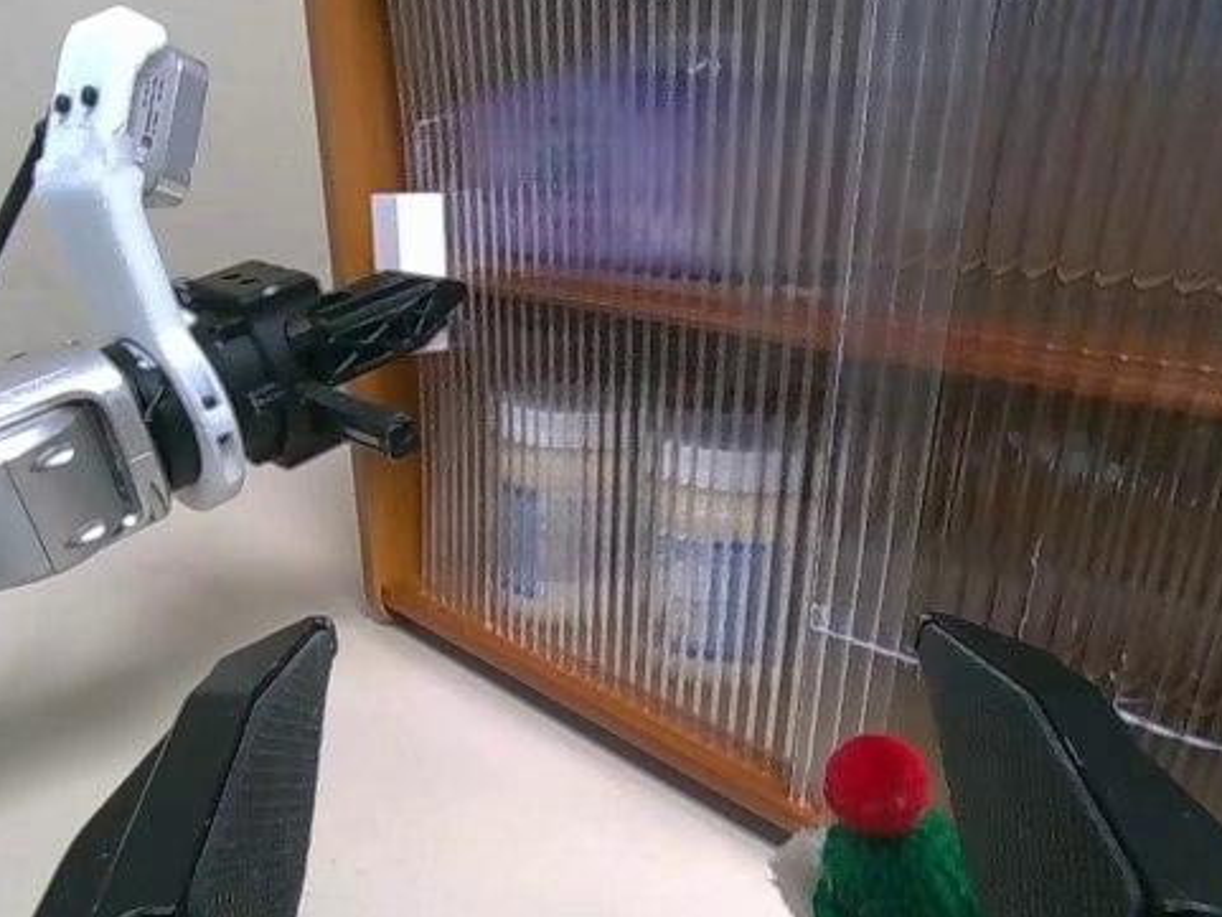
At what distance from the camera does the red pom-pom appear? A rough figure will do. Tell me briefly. 0.14 m or so.
